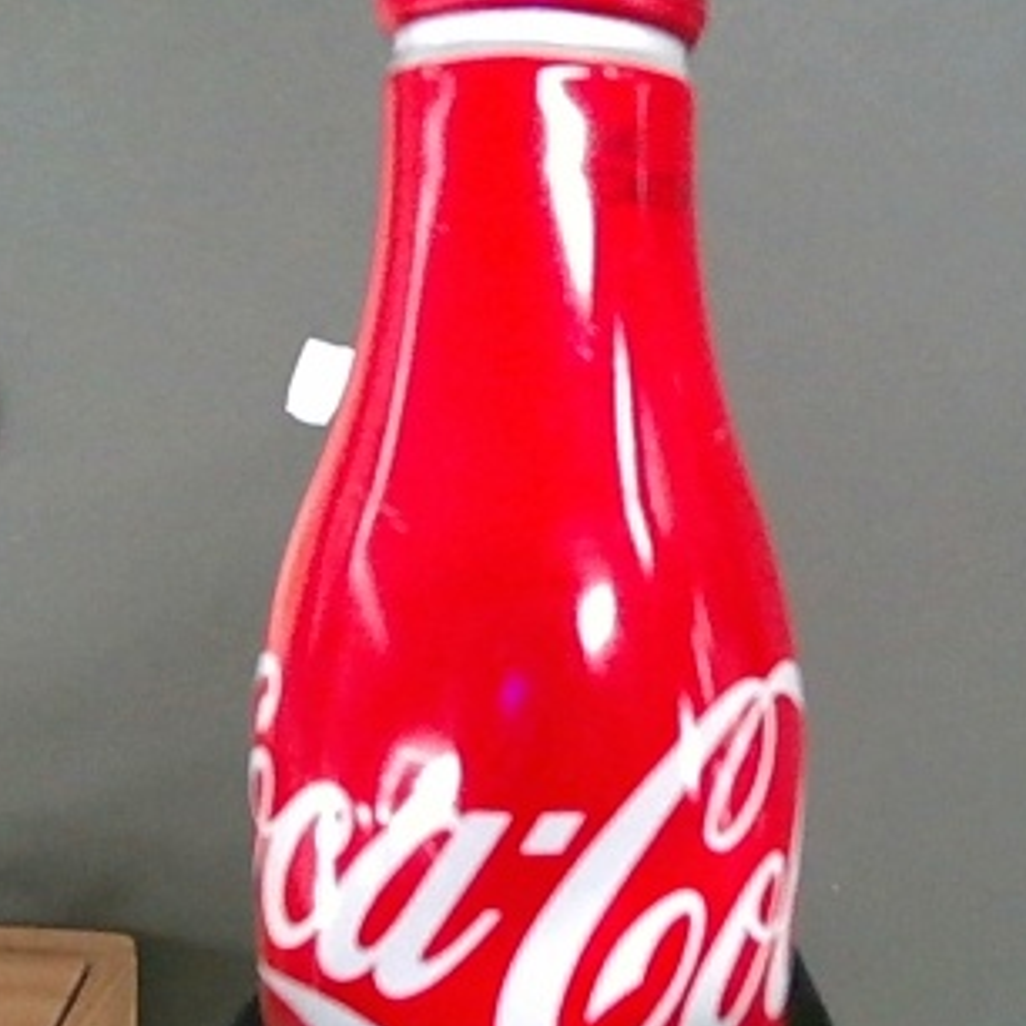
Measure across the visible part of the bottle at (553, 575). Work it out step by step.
Actual span: about 3.9 cm
Opposite edges: (283, 575), (776, 575)
Apparent span = 776 - 283 = 493 px
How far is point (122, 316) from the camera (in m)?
0.45
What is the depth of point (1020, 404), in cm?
49.1
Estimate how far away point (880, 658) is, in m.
0.52
